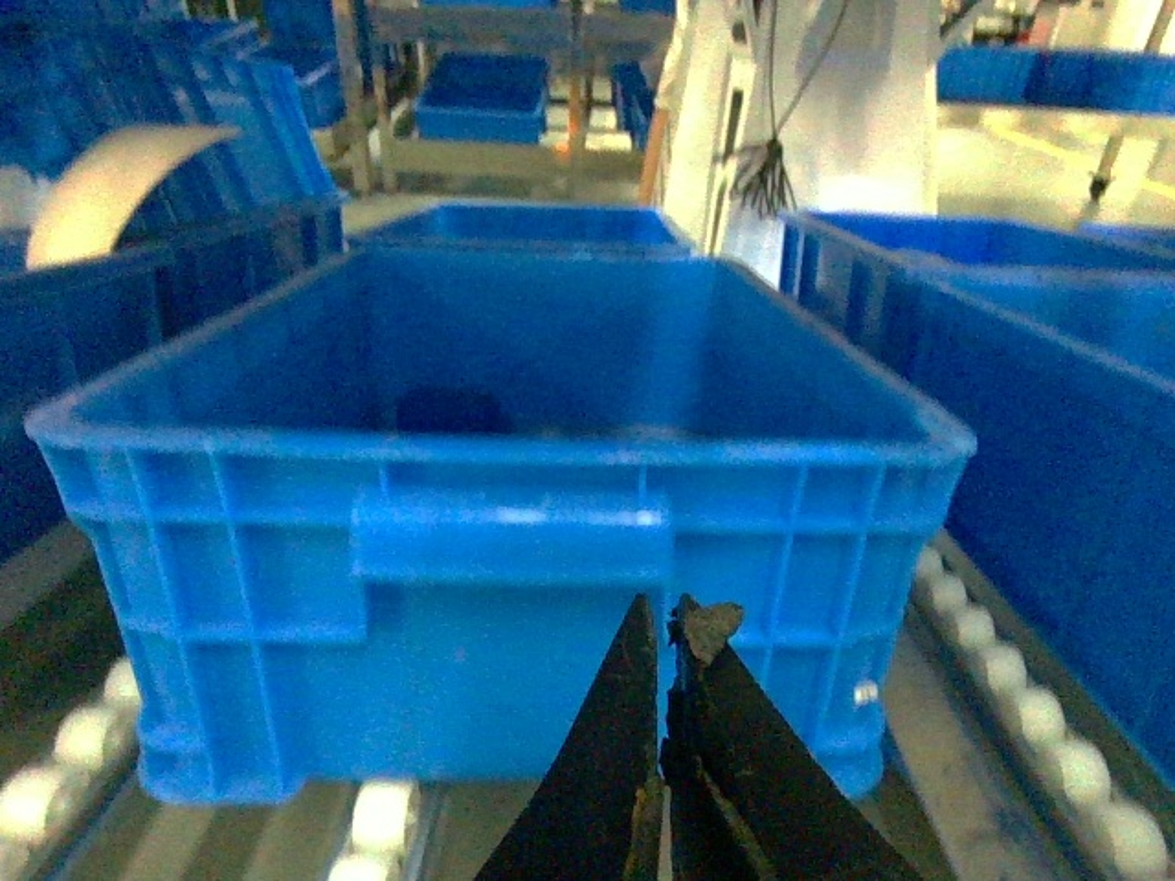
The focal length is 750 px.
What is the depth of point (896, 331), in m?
0.641
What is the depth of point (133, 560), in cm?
25.6
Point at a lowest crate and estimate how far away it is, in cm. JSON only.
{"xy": [377, 505], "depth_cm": 23.4}
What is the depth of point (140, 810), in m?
0.324
